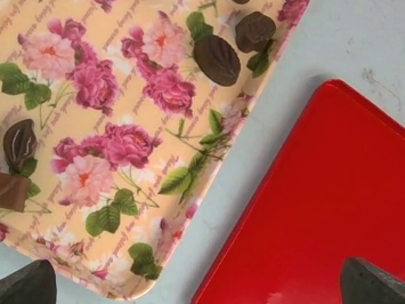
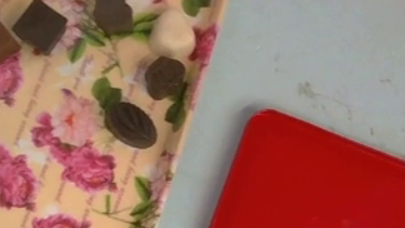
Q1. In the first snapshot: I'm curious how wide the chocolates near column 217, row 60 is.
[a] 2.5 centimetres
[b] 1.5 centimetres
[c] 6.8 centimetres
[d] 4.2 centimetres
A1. a

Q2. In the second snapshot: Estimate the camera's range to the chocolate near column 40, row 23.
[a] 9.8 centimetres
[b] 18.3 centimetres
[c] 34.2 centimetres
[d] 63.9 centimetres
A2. c

